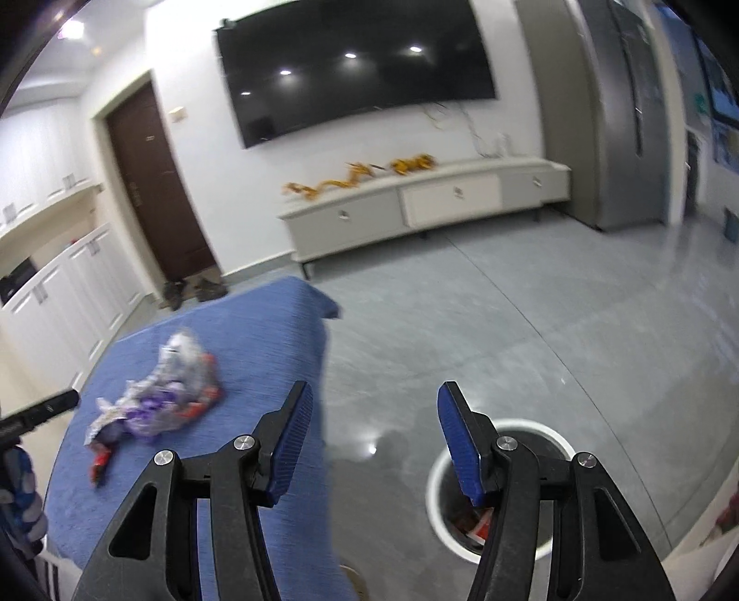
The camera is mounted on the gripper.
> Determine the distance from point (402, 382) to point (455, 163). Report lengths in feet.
Approximately 4 feet.
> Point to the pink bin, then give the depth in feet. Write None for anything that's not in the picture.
None
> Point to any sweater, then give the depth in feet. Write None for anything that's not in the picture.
None
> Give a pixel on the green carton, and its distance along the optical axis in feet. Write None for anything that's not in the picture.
None
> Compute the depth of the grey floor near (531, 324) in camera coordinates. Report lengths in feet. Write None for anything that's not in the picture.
3 feet or so.
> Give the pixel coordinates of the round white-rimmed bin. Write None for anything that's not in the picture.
(439, 486)
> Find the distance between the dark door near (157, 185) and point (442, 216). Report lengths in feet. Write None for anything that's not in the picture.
Roughly 8 feet in a straight line.
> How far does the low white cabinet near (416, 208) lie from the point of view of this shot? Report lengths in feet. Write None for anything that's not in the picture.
5 feet or so.
